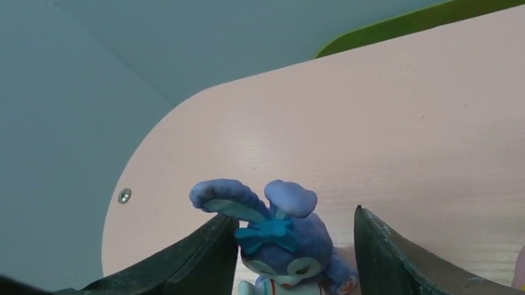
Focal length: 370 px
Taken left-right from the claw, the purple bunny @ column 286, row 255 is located 3 millimetres to the left.
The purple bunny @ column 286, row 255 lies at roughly 129 millimetres from the camera.
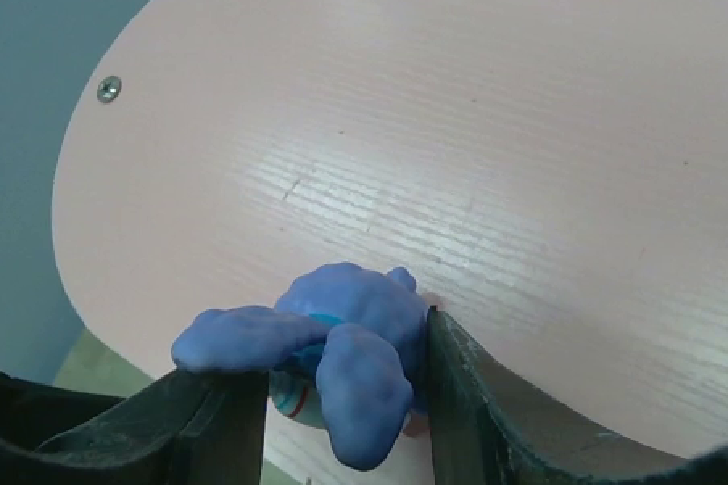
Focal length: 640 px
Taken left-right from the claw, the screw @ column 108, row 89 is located 104 millimetres to the left.
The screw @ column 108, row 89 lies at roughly 271 millimetres from the camera.
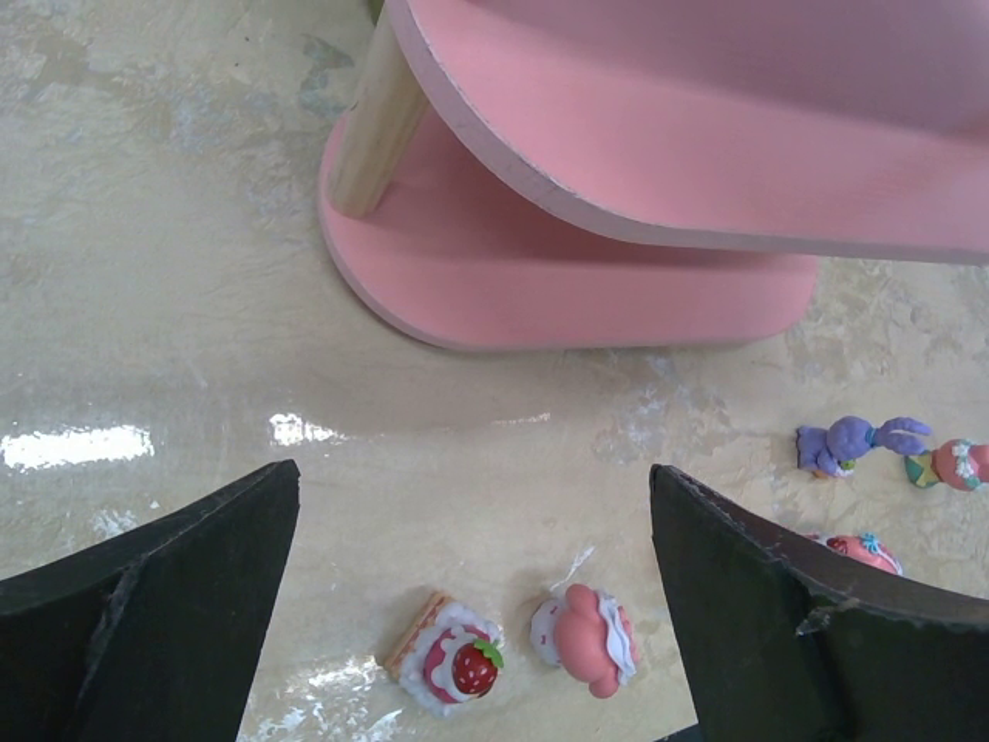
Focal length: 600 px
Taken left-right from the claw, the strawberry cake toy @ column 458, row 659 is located 13 millimetres to the left.
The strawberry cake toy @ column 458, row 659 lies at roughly 275 millimetres from the camera.
